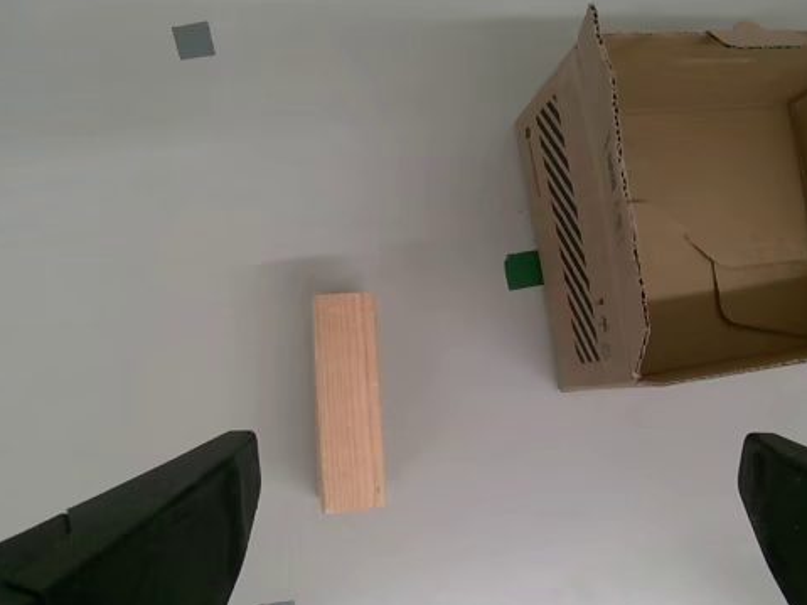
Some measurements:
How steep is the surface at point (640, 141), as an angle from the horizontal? 3°
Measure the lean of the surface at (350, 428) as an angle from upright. 86°
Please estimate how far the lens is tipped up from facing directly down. 13°
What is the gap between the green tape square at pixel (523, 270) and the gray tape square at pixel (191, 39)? 23.9 centimeters
